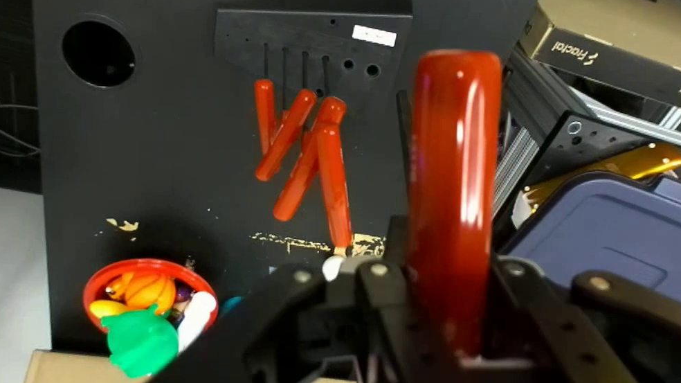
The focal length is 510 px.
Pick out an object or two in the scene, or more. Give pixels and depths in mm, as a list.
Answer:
- red-orange T-handle hex key (458, 157): 122 mm
- black hex-key stand (302, 28): 504 mm

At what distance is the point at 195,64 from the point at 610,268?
20.43 inches

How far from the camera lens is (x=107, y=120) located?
580 millimetres

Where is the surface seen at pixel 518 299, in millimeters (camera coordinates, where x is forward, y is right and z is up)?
(111, 39, -23)

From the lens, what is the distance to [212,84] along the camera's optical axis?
56.3 centimetres

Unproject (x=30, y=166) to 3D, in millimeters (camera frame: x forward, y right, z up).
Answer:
(1444, -888, 71)

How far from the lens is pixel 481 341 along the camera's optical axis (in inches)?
5.11

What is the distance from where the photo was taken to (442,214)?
0.410ft

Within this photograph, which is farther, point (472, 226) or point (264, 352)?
point (472, 226)

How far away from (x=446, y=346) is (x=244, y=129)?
0.53 meters

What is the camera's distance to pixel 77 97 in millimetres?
561

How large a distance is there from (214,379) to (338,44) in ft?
1.50

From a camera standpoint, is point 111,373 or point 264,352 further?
point 111,373

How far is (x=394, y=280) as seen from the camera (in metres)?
0.12

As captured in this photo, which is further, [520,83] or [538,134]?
[520,83]

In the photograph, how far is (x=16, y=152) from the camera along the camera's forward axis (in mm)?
1420

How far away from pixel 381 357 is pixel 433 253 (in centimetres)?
3.5

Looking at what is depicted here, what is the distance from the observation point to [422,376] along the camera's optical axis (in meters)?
0.08
